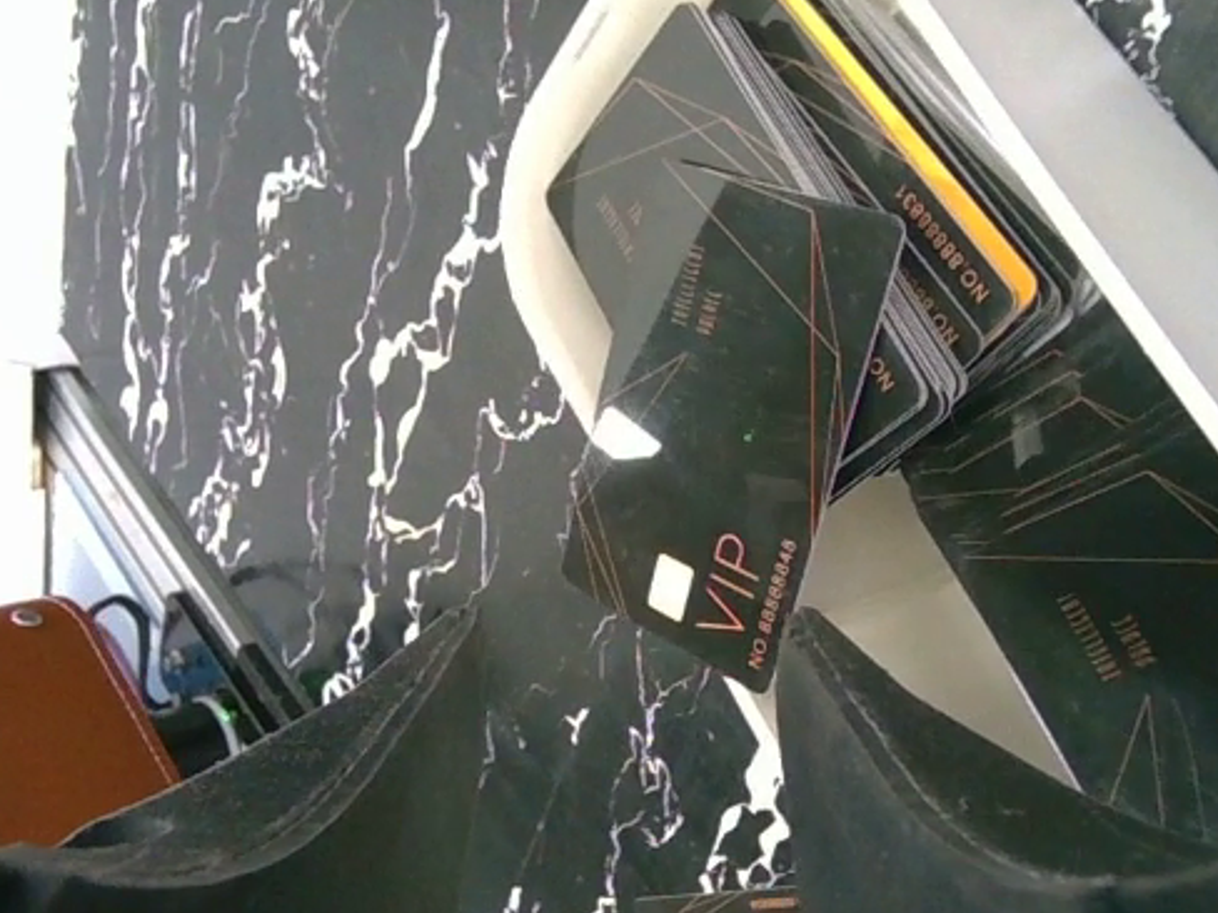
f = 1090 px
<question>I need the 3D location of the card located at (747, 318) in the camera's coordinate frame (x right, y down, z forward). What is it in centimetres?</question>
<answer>(1.8, -3.0, 18.8)</answer>
